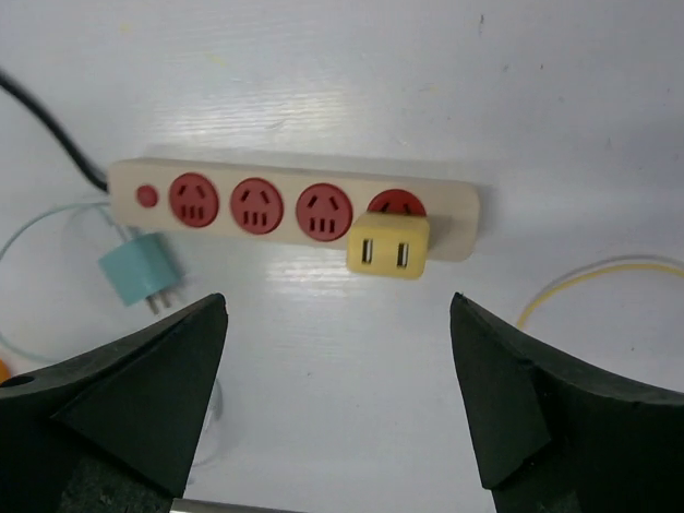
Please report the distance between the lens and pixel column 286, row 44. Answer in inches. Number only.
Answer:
11
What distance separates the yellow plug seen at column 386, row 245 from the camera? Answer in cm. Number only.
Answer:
21
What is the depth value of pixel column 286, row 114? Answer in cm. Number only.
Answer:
28
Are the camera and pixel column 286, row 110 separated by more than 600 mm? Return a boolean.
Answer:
False
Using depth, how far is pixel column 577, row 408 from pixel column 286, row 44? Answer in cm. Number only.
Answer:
27
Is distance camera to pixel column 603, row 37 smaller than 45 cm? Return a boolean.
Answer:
True
